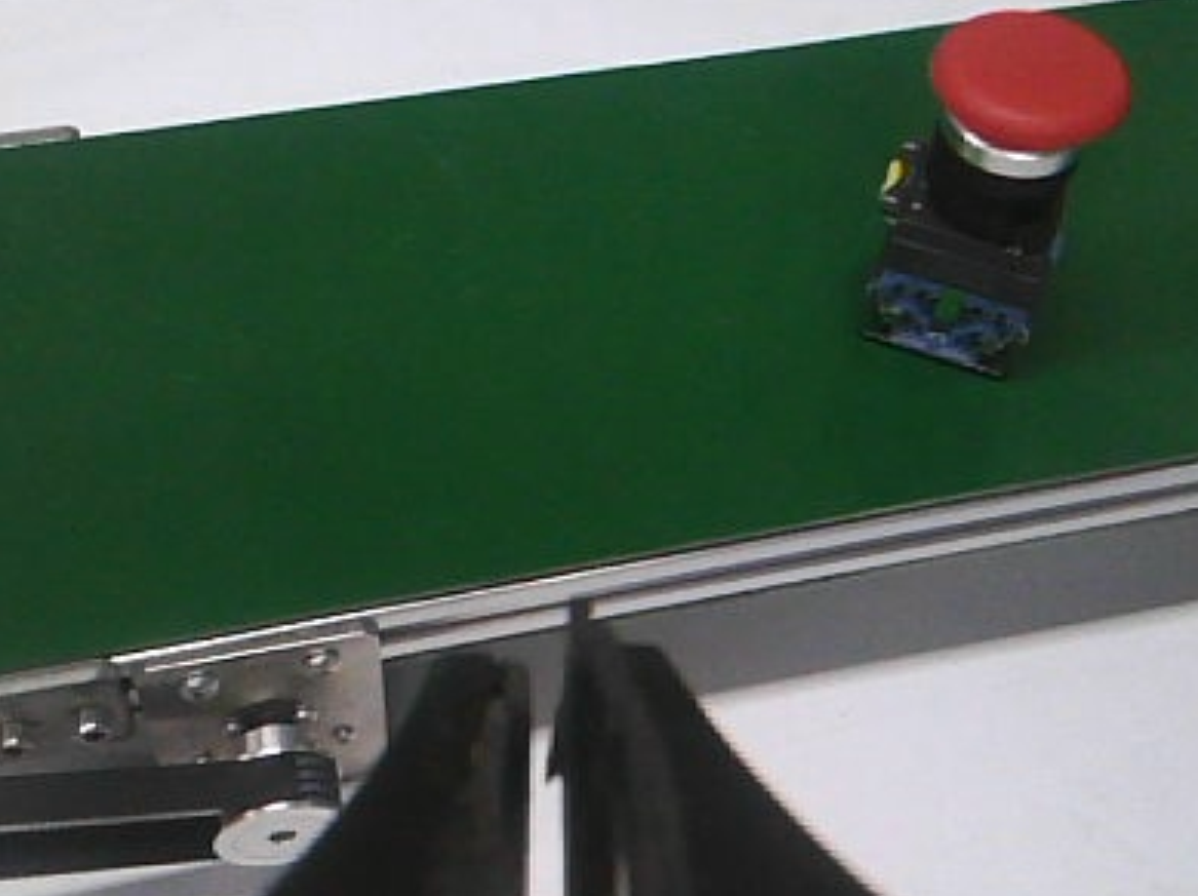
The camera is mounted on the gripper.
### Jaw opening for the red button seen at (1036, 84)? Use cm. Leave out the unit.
3.7

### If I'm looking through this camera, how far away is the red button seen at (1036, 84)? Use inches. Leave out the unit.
11.8

